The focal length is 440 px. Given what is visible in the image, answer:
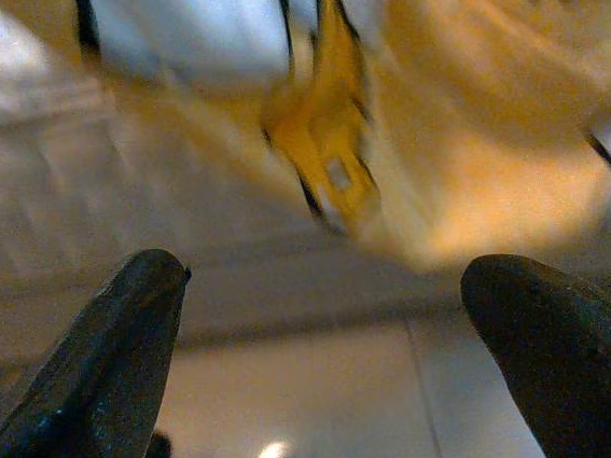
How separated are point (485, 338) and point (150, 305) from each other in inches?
2.81

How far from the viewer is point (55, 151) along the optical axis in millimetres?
405

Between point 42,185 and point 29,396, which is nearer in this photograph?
point 29,396

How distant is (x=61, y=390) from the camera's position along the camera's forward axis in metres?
0.06

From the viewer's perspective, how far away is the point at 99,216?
472 millimetres

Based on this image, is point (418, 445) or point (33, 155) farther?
point (418, 445)

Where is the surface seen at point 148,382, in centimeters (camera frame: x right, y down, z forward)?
(-2.8, 2.7, 7.7)

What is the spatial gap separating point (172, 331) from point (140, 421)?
0.072ft

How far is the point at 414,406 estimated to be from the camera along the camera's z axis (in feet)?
2.20

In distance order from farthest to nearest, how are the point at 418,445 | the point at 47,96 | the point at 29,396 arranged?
the point at 418,445 → the point at 47,96 → the point at 29,396

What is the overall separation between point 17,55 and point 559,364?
41.3cm

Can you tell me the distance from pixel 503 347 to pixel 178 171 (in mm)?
388

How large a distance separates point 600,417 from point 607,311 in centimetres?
1.6

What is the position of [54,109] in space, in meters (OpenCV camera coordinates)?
(-0.216, -0.103, 0.372)

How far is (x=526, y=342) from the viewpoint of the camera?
8.2 centimetres

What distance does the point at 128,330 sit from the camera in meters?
0.07

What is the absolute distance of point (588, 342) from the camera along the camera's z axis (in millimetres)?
67

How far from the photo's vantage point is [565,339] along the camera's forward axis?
0.07 meters

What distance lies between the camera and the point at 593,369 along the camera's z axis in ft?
0.22

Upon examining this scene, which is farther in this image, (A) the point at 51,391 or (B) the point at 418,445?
(B) the point at 418,445

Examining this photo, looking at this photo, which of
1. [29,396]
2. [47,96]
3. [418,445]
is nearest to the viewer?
[29,396]

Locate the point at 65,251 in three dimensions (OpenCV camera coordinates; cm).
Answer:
(-28.8, 2.7, 51.7)
